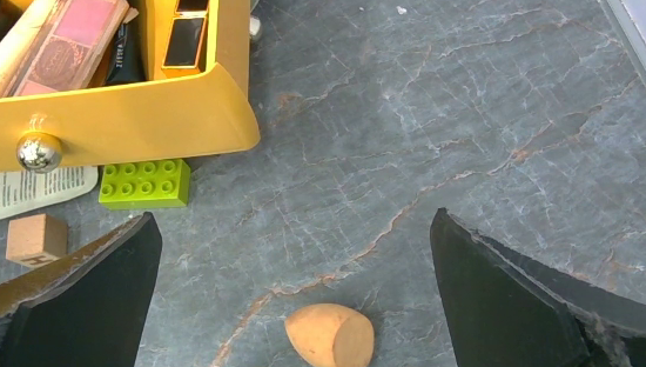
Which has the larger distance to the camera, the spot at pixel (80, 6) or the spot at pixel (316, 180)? The spot at pixel (316, 180).
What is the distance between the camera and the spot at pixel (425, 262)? 34.4 cm.
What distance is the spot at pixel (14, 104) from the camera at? 23.2 cm.
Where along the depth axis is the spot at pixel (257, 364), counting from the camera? 33.2 cm.
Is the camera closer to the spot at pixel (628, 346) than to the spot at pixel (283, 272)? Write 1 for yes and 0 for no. 1
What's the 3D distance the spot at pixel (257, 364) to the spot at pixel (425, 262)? 12.9 cm.
